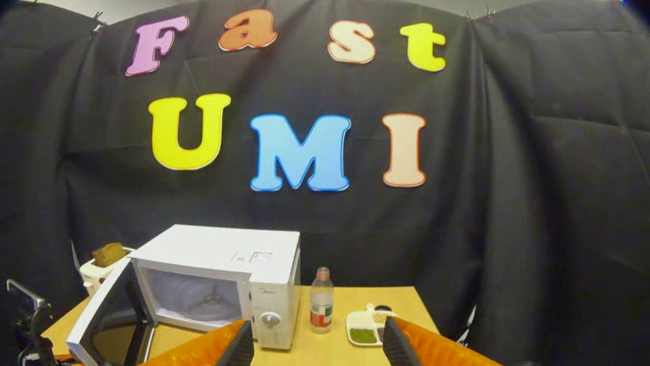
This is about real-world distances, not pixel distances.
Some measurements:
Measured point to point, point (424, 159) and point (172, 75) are 40.2 in apart.
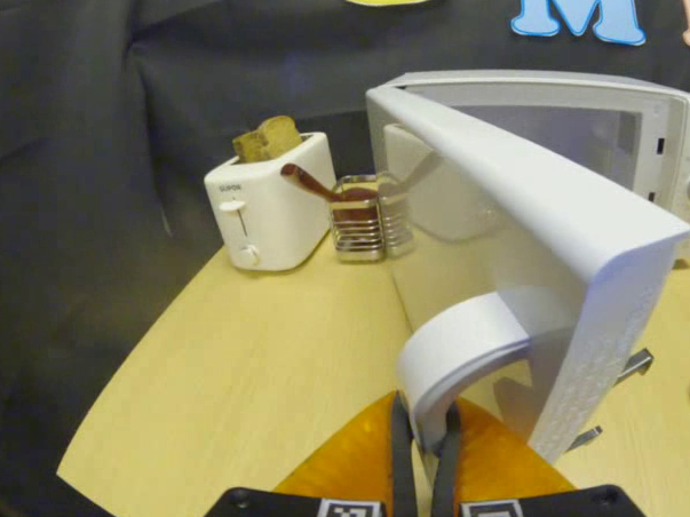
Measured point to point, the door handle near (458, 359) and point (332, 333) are 13.6 in apart.
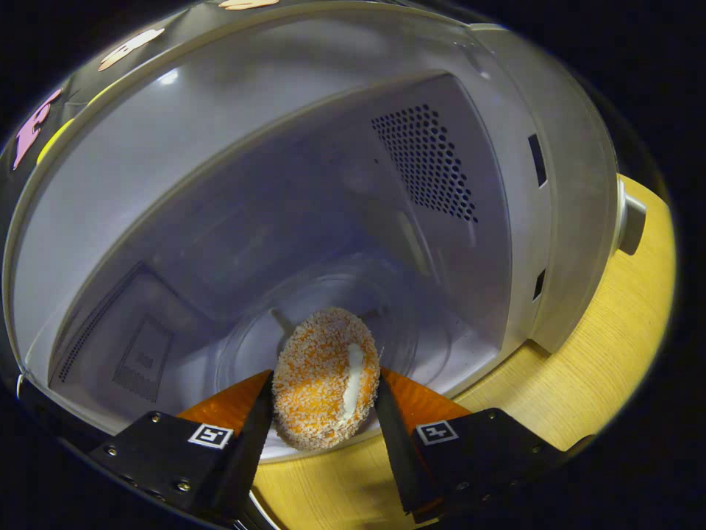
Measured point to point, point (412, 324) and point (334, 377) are 3.8 in apart.
